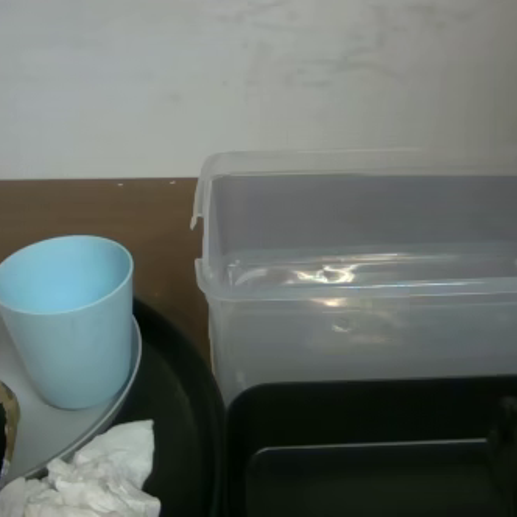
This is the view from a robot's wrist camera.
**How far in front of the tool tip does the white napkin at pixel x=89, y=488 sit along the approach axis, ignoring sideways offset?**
~0.089 metres

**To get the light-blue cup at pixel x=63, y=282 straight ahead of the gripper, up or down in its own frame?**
down

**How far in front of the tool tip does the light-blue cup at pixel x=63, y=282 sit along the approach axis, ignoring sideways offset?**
~0.205 metres

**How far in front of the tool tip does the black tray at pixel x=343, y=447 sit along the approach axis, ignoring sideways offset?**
~0.139 metres

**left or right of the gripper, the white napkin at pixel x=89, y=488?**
left

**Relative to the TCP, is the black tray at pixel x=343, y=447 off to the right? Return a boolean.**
true

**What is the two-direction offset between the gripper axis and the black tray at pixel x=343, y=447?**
0.056 metres right, 0.157 metres down

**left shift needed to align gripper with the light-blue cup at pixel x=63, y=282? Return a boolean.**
true

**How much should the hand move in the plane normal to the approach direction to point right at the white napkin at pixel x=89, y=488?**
0.071 metres left, 0.130 metres down

